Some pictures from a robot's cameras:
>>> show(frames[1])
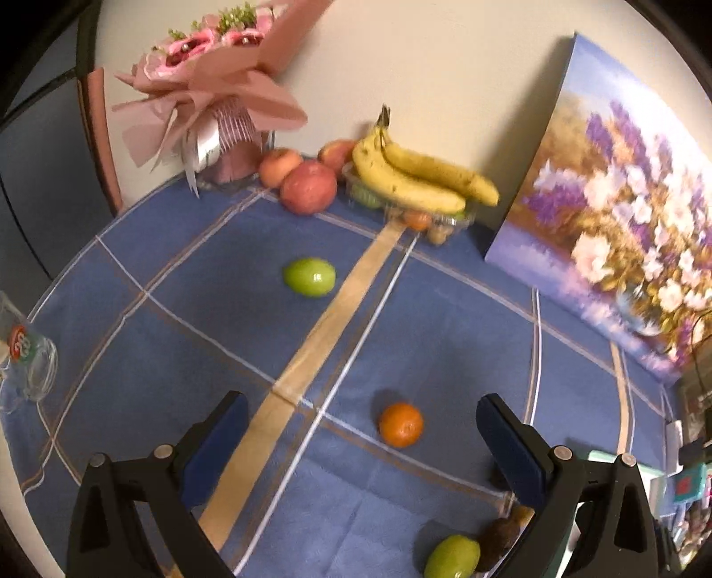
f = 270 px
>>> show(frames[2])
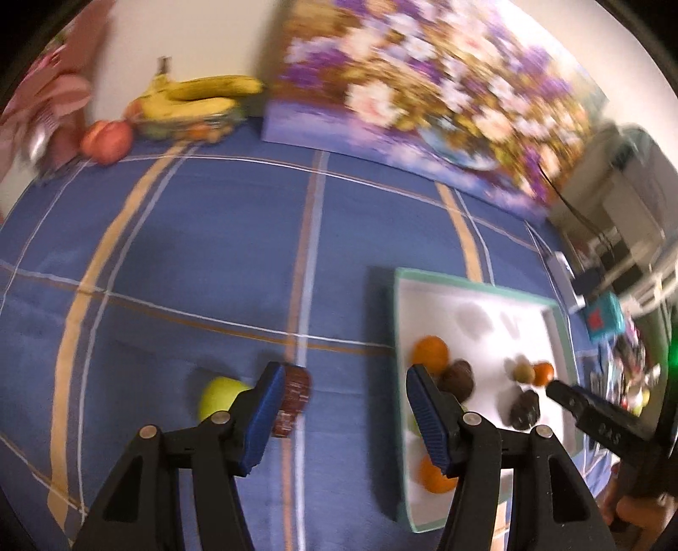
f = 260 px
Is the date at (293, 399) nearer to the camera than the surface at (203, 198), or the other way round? the date at (293, 399)
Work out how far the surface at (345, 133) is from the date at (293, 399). approx. 0.357 m
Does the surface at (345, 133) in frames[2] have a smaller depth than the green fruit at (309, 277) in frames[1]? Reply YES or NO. NO
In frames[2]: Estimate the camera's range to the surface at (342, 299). approx. 0.238 m
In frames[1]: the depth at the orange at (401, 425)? approx. 0.190 m
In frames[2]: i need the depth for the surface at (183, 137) approx. 0.292 m
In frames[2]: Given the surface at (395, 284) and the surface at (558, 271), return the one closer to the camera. the surface at (395, 284)
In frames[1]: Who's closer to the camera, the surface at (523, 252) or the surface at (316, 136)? the surface at (523, 252)
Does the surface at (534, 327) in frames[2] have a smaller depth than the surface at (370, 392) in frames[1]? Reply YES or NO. NO
